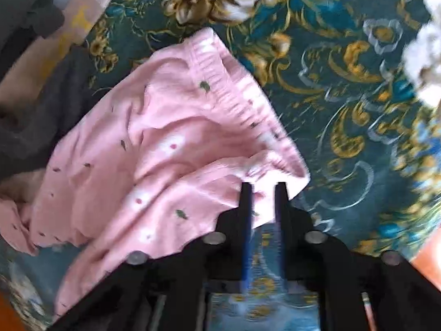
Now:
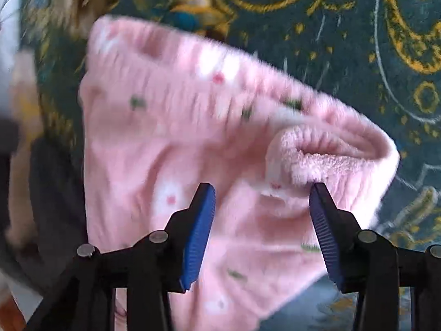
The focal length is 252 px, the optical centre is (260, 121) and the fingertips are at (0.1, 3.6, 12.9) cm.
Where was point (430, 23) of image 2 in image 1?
[355, 135]
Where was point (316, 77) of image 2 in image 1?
[290, 129]
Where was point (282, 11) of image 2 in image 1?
[293, 94]
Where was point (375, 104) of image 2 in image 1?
[308, 156]
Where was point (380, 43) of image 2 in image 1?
[326, 131]
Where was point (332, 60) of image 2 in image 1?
[301, 126]
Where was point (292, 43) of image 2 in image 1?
[288, 109]
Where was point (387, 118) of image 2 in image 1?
[311, 166]
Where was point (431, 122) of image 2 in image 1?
[331, 179]
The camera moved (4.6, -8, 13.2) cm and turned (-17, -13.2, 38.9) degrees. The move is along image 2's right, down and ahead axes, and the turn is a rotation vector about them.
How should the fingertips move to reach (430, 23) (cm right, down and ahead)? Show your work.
Same point in image 1: (355, 135)
Lens distortion: too large to triangulate
Estimated depth ≈ 13.6 cm
Right of the camera ≈ 11.9 cm
Down from the camera ≈ -6.8 cm
Offset = (right, down, depth) - fingertips = (11.9, -6.8, 13.6) - (0.1, 3.6, 12.9) = (11.8, -10.4, 0.7) cm
Would the fingertips close on that exact spot? no
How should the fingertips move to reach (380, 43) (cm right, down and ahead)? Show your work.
Same point in image 1: (326, 131)
Lens distortion: too large to triangulate
Estimated depth ≈ 14.9 cm
Right of the camera ≈ 8.1 cm
Down from the camera ≈ -5.2 cm
Offset = (right, down, depth) - fingertips = (8.1, -5.2, 14.9) - (0.1, 3.6, 12.9) = (8.0, -8.8, 2.0) cm
Would the fingertips close on that exact spot? no
